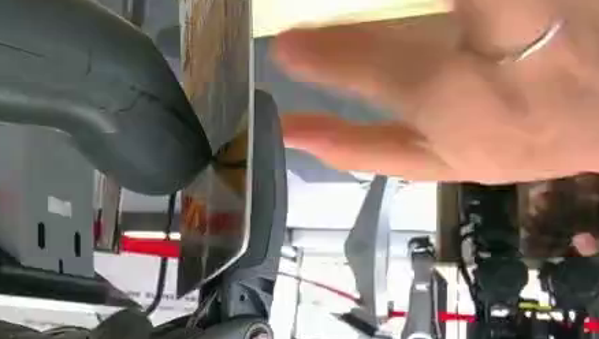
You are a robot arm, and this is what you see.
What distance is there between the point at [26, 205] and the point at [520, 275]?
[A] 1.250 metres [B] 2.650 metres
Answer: [A] 1.250 metres
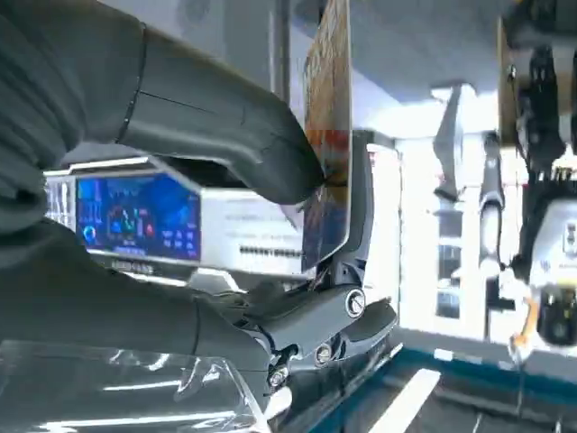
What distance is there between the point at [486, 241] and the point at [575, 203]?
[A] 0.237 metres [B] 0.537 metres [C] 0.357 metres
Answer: [C] 0.357 metres
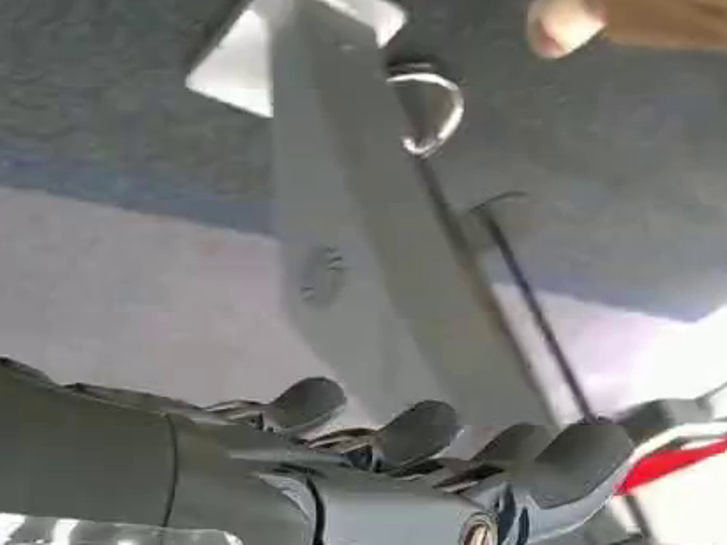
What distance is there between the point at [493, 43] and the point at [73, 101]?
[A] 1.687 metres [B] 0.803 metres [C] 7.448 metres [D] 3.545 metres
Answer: [B] 0.803 metres
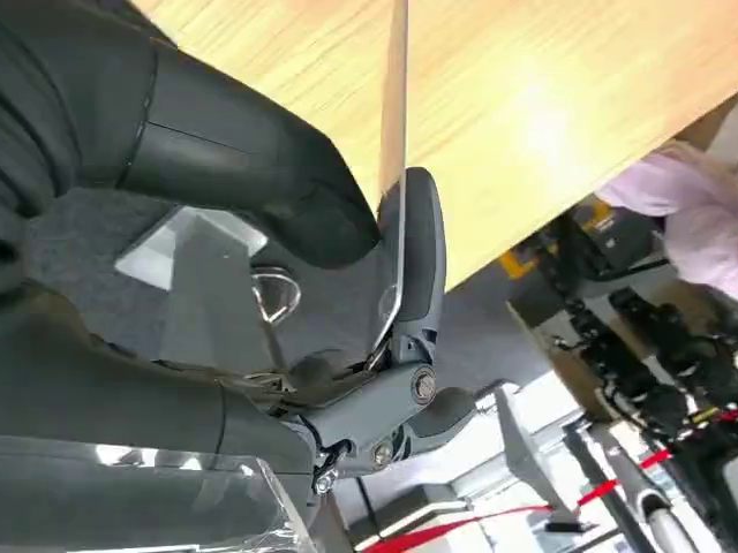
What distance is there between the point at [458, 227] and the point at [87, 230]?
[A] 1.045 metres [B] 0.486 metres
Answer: [A] 1.045 metres
